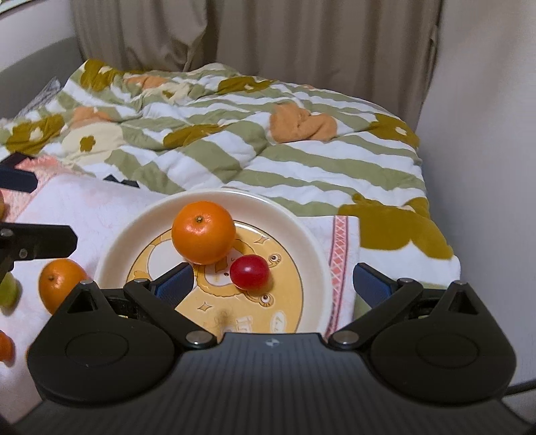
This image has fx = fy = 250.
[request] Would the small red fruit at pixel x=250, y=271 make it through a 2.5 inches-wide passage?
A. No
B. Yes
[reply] B. Yes
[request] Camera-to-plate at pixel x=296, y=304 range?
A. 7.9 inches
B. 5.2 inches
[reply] A. 7.9 inches
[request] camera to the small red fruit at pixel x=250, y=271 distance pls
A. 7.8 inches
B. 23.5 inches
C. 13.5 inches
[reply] A. 7.8 inches
